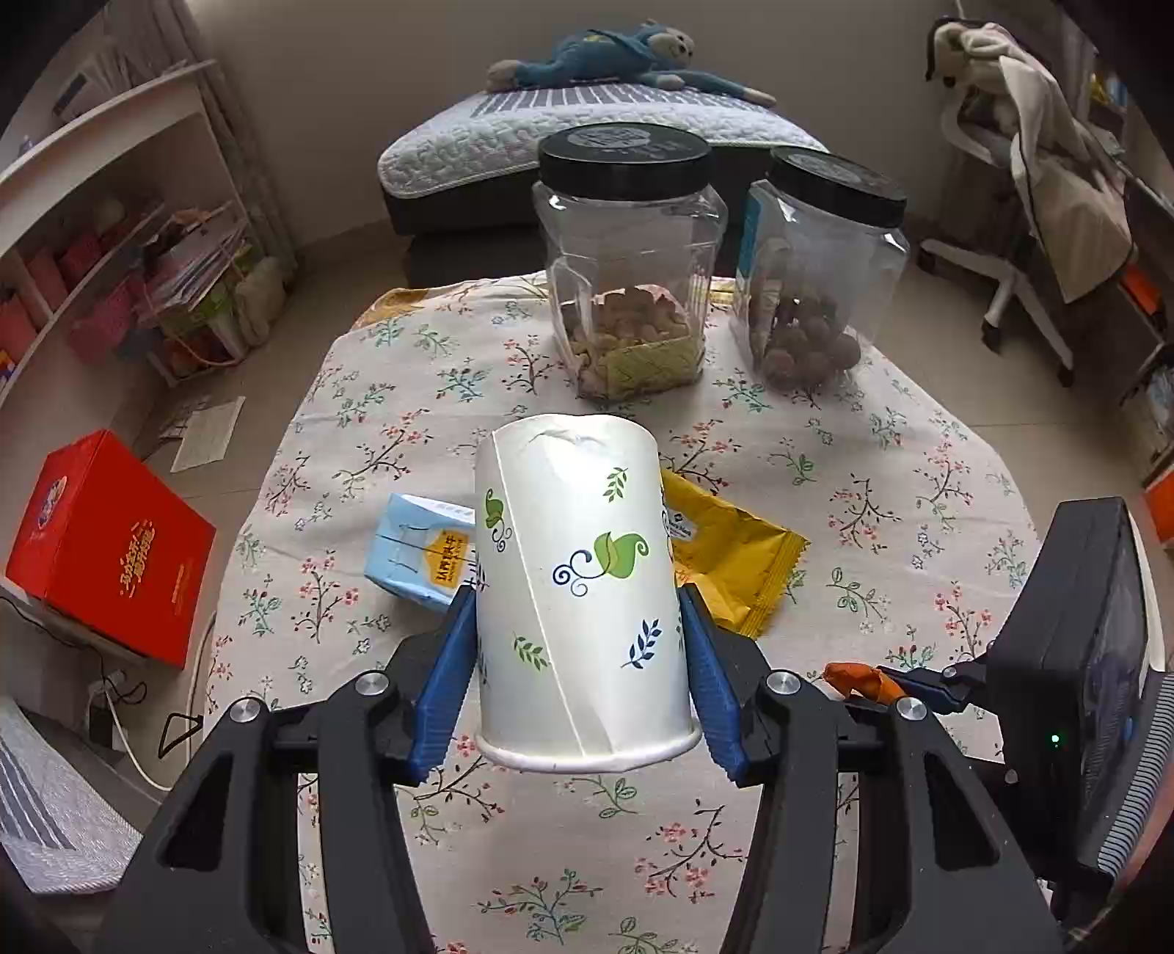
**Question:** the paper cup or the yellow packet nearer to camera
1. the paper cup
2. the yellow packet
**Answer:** 1

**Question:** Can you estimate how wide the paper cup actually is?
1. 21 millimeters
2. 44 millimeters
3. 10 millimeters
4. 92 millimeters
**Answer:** 2

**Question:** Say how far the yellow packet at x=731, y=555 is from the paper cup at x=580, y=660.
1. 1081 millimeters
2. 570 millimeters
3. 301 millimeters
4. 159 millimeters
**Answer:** 4

